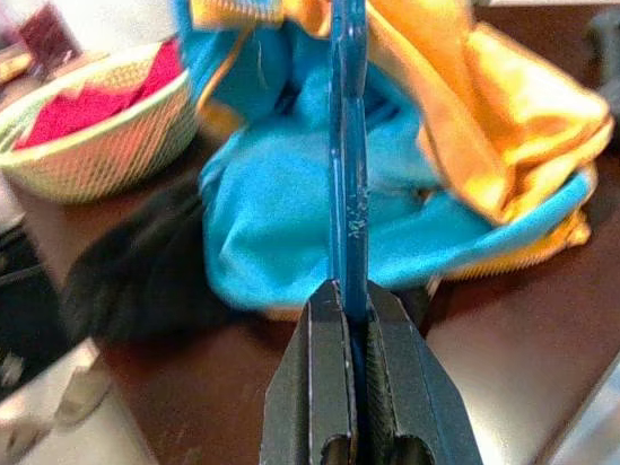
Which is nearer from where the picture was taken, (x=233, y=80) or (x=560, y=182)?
(x=560, y=182)

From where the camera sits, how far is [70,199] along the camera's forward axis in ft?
1.733

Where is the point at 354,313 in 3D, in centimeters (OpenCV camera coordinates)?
(0.8, 1.6, 8.7)

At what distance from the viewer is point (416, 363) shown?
0.074 metres

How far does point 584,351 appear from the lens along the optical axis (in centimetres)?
22.0

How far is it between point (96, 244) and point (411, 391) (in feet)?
1.168

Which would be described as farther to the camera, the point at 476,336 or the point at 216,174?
the point at 216,174

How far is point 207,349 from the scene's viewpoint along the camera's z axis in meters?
0.302

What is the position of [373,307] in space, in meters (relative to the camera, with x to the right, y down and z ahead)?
(0.012, 0.015, 0.088)

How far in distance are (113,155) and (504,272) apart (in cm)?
40.9

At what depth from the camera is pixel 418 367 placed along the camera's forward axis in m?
0.074

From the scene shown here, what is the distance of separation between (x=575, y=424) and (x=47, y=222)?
0.558m

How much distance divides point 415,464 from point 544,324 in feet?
0.669

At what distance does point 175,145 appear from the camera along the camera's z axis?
1.787 feet

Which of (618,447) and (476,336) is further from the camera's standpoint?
(618,447)

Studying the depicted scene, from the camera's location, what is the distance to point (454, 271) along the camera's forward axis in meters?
0.268

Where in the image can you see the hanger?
[347, 137]

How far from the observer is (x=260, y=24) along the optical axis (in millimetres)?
300
